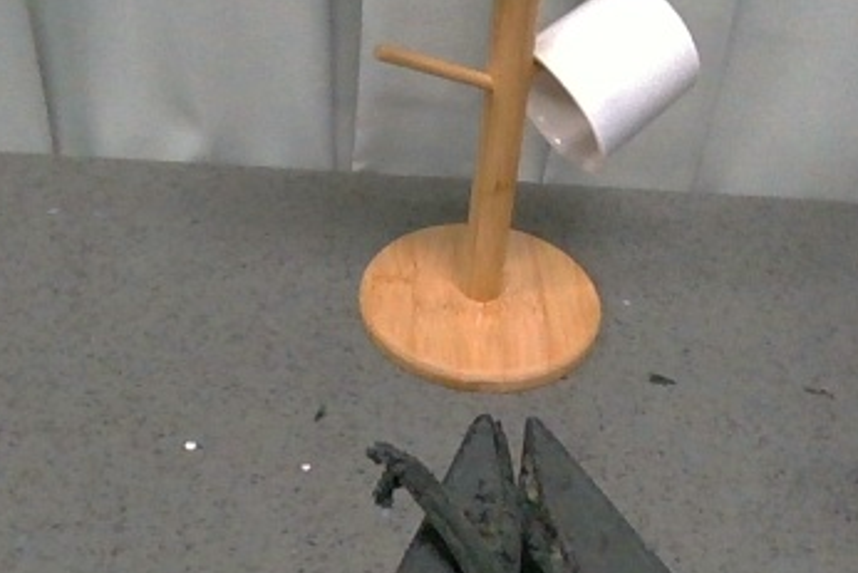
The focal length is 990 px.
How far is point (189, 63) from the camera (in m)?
0.606
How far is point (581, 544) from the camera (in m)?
0.078
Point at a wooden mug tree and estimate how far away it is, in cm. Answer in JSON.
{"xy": [472, 303], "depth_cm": 52.2}
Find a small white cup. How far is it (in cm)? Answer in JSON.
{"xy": [616, 58], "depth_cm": 44.6}
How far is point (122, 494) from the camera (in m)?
0.420
